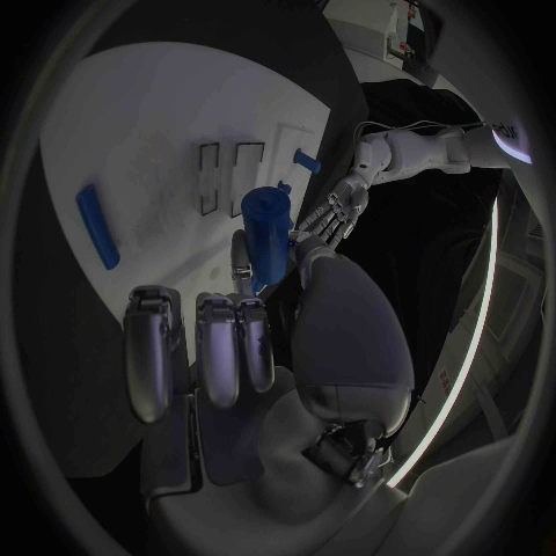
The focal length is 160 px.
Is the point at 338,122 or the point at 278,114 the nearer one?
the point at 278,114

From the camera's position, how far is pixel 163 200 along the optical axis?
104 millimetres

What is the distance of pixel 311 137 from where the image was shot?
22.5 centimetres

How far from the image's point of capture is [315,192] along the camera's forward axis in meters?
0.41

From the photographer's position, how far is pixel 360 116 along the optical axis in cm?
38.0

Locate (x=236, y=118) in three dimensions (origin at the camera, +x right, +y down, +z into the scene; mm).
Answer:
(-35, -120, 116)

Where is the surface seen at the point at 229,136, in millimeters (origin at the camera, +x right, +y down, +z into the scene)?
(-42, -108, 122)

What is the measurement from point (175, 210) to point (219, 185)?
45 mm

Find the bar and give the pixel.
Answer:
(96, 225)

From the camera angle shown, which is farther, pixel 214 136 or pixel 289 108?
pixel 289 108

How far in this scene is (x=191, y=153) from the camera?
10.2 cm

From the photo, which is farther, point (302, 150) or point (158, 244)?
point (302, 150)

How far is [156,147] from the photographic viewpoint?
0.08 meters

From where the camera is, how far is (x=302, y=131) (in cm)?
19.7

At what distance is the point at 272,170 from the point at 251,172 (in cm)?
5.8

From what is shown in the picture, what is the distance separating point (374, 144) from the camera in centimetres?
29.5

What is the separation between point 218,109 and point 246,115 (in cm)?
3.4

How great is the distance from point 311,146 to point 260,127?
14.3 centimetres
